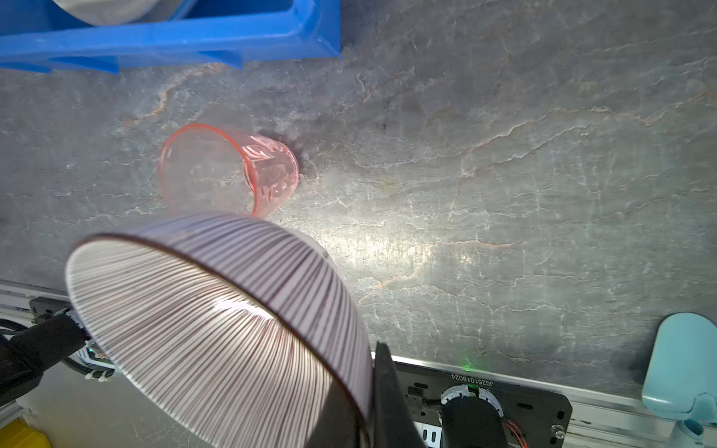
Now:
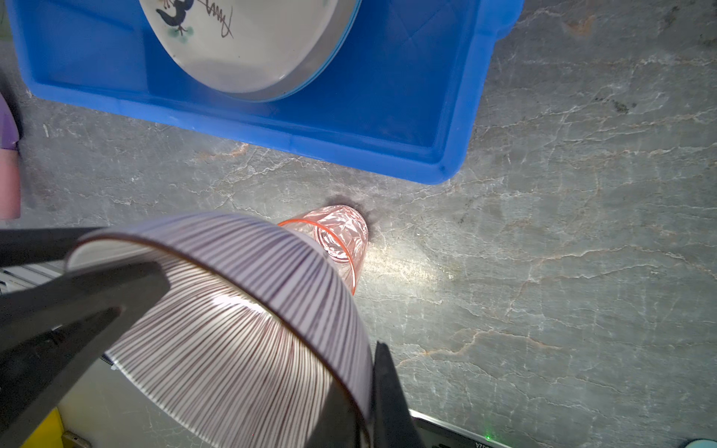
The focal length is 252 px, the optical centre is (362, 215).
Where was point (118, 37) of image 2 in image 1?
out of view
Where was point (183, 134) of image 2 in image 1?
[105, 104]
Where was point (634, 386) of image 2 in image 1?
[594, 270]
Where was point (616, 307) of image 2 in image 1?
[556, 183]
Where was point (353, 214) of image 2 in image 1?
[279, 147]
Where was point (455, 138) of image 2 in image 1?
out of view
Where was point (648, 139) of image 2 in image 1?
out of view
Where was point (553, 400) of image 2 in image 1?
[517, 306]
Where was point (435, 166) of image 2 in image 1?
[290, 12]
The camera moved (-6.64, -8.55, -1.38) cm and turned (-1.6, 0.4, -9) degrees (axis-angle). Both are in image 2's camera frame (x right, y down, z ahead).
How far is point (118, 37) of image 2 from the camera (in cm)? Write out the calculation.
Match in image 1: out of view, so can't triangulate
Depth: about 25.8 cm
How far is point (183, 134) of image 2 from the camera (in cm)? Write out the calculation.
Match in image 1: (105, 104)
Lens distortion: small
Corrected for the turn = (105, 104) rotated by (1.6, -0.4, 9) degrees = (119, 55)
Disparity in y = 55 - 134 = -79 px
Pixels from centre = 55 - 215 = -160 px
Depth = (focal length * move down - pixels from centre * move ahead) / disparity = (252 * (-8.55) - (-160) * (-1.38)) / (-79) = (-2154.6 - 220.8) / (-79) = -2375.4 / (-79) = 30.1 cm
